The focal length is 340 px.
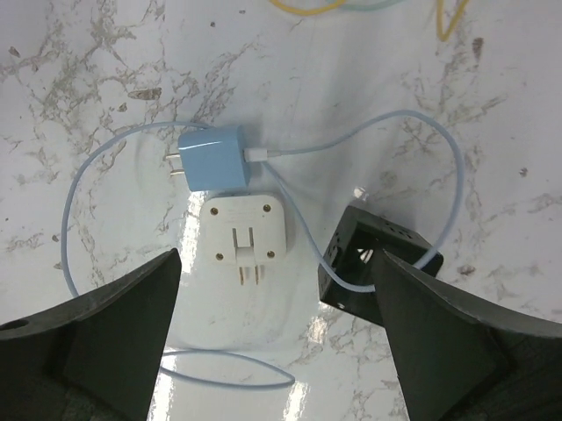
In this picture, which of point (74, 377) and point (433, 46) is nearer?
point (74, 377)

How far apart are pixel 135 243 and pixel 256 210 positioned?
0.112 m

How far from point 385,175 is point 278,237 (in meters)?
0.093

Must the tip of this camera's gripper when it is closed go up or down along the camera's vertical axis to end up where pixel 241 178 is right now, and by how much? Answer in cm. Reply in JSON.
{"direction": "up", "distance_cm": 4.4}

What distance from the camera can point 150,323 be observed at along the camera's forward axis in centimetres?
11.6

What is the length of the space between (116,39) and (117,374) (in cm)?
24.7

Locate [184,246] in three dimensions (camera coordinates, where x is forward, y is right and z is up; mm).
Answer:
(284, -78, -29)

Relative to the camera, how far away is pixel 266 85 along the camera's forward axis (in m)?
0.251

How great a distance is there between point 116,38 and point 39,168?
0.407 feet

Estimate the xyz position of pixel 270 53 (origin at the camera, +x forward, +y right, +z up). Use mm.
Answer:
(246, -7, 113)

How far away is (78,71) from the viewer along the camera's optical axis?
259 mm

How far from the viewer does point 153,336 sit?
119 mm

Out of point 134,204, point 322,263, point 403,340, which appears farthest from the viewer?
point 134,204

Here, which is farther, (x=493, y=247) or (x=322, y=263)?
(x=493, y=247)

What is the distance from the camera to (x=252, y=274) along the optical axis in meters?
0.284

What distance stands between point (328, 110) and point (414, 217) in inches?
4.11

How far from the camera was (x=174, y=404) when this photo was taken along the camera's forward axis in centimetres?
32.0

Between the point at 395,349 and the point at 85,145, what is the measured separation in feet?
0.876

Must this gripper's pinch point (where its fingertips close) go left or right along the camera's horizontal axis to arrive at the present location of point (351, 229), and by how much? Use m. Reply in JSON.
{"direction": "right", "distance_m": 0.047}

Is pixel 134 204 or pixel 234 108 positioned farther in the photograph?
pixel 134 204

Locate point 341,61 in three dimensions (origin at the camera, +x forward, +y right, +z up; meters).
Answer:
(0.243, 0.044, 0.106)

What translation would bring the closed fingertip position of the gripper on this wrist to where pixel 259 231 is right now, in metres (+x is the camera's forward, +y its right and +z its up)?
(0.109, -0.013, 0.006)

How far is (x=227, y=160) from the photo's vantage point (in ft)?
0.767

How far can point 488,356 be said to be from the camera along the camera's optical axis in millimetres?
67

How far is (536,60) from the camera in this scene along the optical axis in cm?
23.3

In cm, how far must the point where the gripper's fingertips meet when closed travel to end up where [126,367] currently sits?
7.0

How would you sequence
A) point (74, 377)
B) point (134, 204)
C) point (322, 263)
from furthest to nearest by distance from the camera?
point (134, 204), point (322, 263), point (74, 377)
